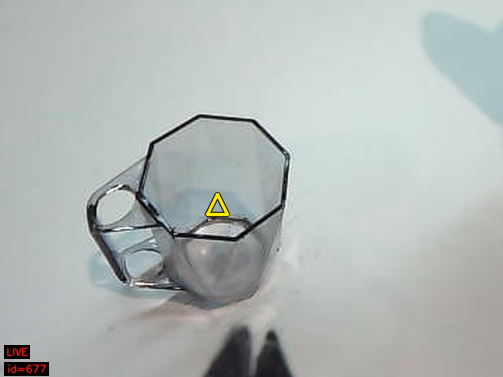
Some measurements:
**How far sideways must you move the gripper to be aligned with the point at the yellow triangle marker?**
Left 6.0 cm.

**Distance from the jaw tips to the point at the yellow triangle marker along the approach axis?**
27.0 cm.

